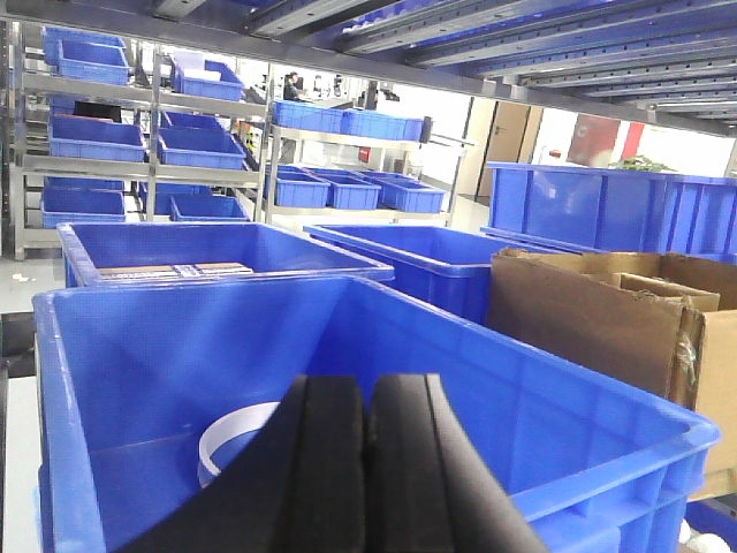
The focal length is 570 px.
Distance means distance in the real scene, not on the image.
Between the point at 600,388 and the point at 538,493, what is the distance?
0.15 m

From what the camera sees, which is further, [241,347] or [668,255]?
[668,255]

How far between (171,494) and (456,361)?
0.28 meters

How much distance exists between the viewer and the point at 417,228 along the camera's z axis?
131.2 centimetres

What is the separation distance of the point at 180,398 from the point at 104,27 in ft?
1.90

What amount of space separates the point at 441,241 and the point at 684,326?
31.24 inches

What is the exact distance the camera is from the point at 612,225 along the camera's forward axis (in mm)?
1158

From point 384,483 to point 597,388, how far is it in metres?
0.35

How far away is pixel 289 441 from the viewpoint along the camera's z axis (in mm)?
92

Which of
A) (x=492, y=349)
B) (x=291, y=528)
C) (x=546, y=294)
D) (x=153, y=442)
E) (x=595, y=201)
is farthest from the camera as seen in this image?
(x=595, y=201)

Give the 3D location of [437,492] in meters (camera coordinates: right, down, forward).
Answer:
(0.011, 0.034, 0.080)

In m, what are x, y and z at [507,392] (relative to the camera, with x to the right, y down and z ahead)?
(0.118, 0.112, 0.450)

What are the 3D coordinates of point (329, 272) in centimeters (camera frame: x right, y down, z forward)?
(-3.2, 2.6, 67.4)

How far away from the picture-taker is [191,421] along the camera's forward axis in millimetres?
591

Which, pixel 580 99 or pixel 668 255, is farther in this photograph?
pixel 580 99

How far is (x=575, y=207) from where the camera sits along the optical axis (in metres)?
1.24

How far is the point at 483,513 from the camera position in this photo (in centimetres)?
7.7

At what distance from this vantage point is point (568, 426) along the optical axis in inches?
15.82

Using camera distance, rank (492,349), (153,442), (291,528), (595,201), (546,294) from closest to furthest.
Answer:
(291,528) → (492,349) → (153,442) → (546,294) → (595,201)

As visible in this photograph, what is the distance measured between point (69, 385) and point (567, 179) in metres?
1.17

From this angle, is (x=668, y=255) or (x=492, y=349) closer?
(x=492, y=349)

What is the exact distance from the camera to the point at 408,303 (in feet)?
1.84

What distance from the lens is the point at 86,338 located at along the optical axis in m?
0.52
